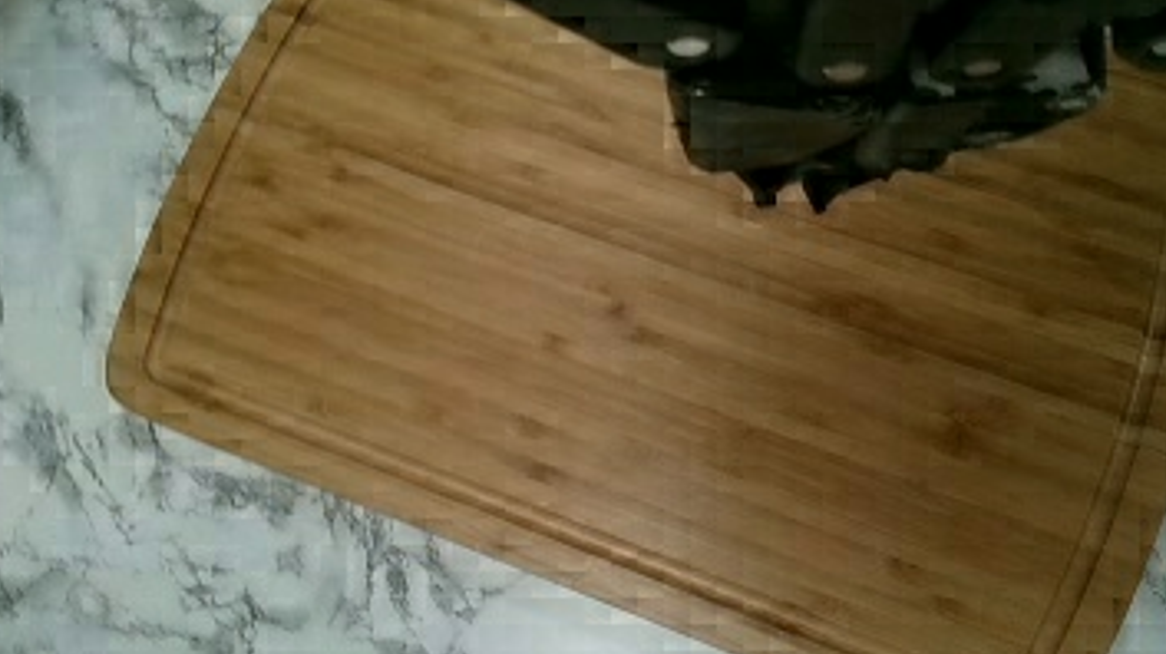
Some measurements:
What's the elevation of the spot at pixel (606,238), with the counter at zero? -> Roughly 0.8 inches.
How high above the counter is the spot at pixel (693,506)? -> Roughly 0.8 inches.
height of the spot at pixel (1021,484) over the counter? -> Roughly 0.7 inches.
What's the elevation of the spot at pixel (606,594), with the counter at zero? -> Roughly 0.7 inches.
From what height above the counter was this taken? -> Roughly 16.1 inches.
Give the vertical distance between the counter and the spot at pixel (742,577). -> Roughly 0.8 inches.
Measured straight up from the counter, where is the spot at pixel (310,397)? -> Roughly 0.8 inches.
